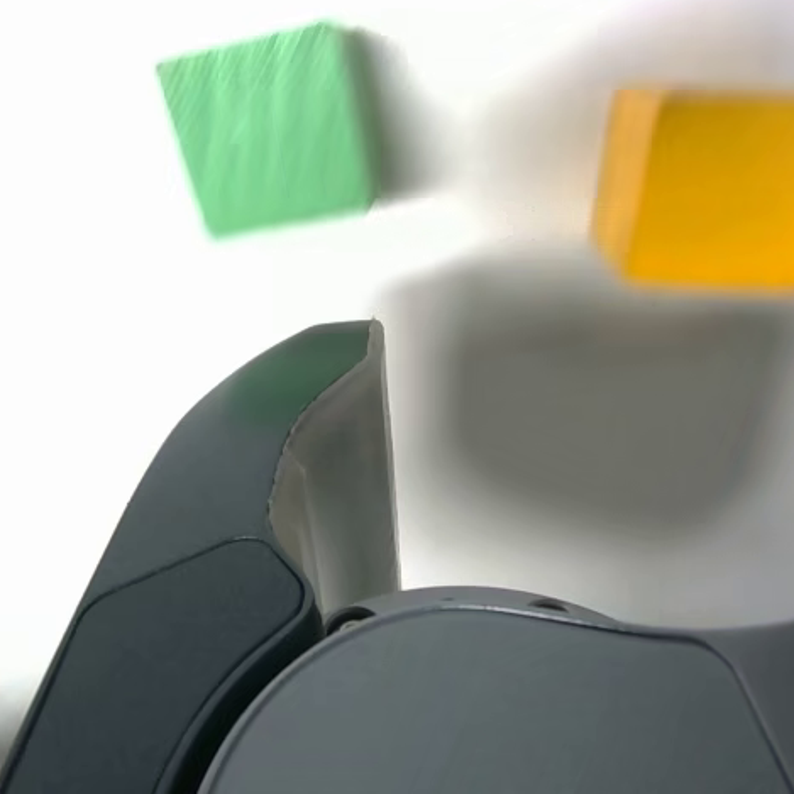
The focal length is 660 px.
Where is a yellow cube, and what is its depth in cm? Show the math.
Position in the image: (722, 183)
Opposite edges: (724, 288), (732, 93)
Size in pixels = sqrt((732 - 724)^2 + (288 - 93)^2) = 195 px
True size: about 4.0 cm
Distance = focal length * true size / size in pixels = 660 * 4.0 / 195 = 13.5 cm
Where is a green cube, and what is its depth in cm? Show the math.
Position in the image: (266, 109)
Opposite edges: (183, 153), (363, 112)
Size in pixels = sqrt((363 - 183)^2 + (153 - 112)^2) = 185 px
True size: about 4.0 cm
Distance = focal length * true size / size in pixels = 660 * 4.0 / 185 = 14.3 cm
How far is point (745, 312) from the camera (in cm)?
18.8
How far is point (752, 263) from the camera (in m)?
0.143
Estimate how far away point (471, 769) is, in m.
0.050
